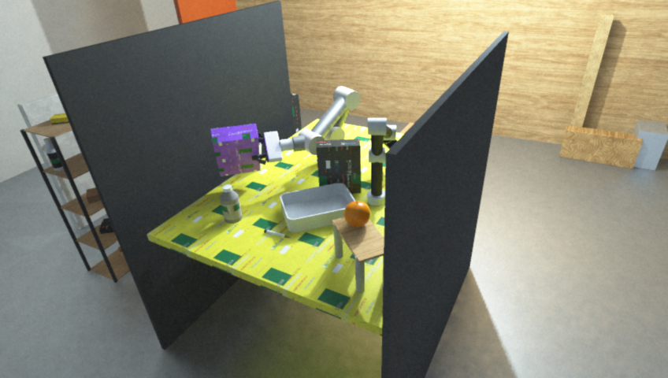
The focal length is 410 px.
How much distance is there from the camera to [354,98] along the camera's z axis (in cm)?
171.6

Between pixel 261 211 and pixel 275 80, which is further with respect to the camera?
pixel 275 80

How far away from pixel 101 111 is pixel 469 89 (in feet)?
3.866

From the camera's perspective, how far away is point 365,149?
1.916 m

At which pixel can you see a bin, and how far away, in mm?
(314, 205), 1531 mm

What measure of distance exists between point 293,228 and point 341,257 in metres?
0.212

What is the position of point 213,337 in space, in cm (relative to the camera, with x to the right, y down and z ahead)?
(-56.1, 69.3, 192.2)

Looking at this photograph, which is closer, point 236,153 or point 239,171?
point 236,153

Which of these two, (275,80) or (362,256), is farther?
(275,80)

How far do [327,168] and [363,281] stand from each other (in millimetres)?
533

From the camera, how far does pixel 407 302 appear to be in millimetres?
1117

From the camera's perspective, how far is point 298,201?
5.073 feet

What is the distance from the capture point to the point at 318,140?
1.537m

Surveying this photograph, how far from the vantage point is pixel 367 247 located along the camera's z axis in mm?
1117

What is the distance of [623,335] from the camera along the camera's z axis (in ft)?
5.992

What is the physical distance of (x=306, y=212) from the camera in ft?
4.901

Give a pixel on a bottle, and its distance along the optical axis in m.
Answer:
(231,205), 1.421 m

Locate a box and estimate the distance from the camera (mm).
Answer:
(339, 163), 1522 mm

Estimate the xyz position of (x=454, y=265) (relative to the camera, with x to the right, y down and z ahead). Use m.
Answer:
(0.501, 0.321, 1.719)

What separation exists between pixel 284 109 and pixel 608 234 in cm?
201.7
